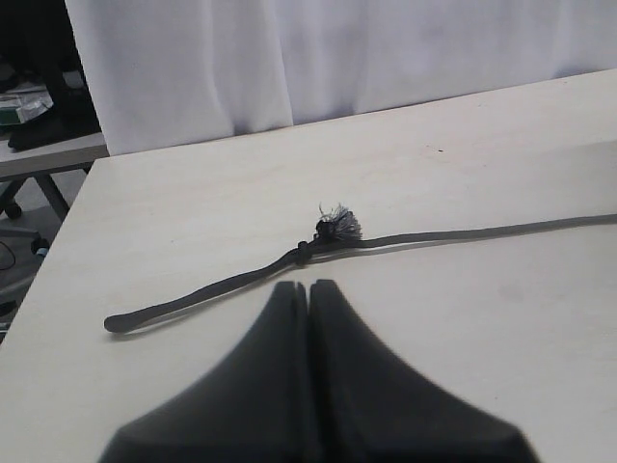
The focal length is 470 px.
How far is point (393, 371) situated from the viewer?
0.250 feet

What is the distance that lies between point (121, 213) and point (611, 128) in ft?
1.924

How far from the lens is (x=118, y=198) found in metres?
0.581

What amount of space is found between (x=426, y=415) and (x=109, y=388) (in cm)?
33.3

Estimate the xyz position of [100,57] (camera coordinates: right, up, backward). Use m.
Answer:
(-0.267, 0.198, -0.621)

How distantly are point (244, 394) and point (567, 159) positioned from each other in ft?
1.811

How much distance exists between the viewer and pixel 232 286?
15.98 inches

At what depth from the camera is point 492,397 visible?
11.72 inches

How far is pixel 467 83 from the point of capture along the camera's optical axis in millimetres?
710

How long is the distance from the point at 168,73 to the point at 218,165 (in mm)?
146

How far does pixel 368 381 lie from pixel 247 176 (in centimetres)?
52.9

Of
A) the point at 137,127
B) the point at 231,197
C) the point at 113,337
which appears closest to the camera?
the point at 113,337

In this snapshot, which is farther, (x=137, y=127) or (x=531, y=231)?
(x=137, y=127)

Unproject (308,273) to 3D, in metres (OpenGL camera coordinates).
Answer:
(0.001, -0.056, -0.419)

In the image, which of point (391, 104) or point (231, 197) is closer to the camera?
point (231, 197)

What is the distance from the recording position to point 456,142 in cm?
59.5

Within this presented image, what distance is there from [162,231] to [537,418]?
1.241 ft

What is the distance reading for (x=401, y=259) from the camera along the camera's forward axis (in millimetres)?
420

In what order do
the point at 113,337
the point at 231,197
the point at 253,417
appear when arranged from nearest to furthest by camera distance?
the point at 253,417 → the point at 113,337 → the point at 231,197

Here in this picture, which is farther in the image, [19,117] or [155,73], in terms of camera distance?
[19,117]

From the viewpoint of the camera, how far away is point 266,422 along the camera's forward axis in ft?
0.202

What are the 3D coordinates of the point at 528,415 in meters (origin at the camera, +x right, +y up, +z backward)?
(0.132, -0.122, -0.286)

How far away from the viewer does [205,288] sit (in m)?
0.402
